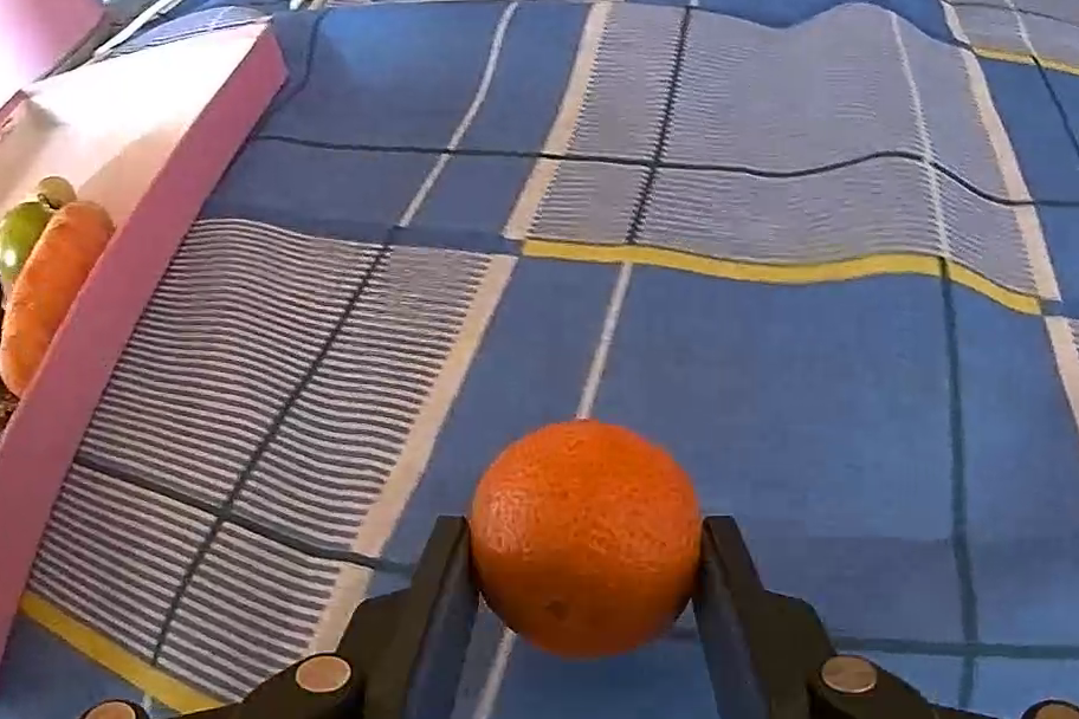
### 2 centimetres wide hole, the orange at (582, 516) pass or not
No.

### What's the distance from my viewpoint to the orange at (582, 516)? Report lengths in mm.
It's about 103 millimetres away.

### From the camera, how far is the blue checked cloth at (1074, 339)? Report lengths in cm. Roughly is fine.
It's 18 centimetres away.

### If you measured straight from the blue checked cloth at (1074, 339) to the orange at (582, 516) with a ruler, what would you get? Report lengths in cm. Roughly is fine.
That's roughly 16 centimetres.

